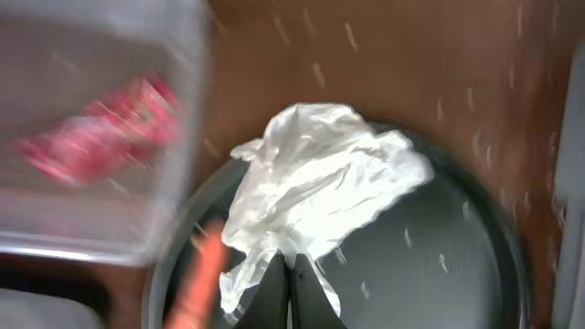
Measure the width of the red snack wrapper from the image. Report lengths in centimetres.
6.5
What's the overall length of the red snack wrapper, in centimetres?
13.9
